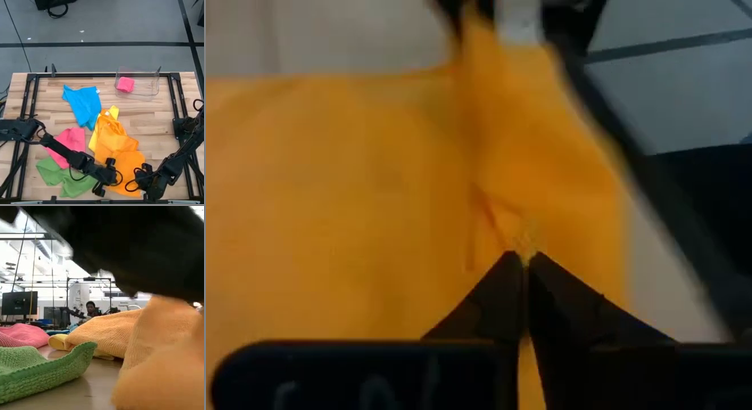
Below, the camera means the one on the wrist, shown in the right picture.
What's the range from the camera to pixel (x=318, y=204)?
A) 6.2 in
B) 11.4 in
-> A) 6.2 in
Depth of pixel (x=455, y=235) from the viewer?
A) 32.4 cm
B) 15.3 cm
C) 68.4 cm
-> B) 15.3 cm
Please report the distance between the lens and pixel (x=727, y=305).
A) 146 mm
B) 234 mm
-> A) 146 mm
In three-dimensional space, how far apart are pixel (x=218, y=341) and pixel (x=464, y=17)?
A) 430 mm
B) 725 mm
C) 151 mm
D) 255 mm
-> C) 151 mm
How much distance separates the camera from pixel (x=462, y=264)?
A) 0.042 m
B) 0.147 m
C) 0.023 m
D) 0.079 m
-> B) 0.147 m
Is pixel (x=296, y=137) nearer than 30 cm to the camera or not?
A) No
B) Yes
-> B) Yes
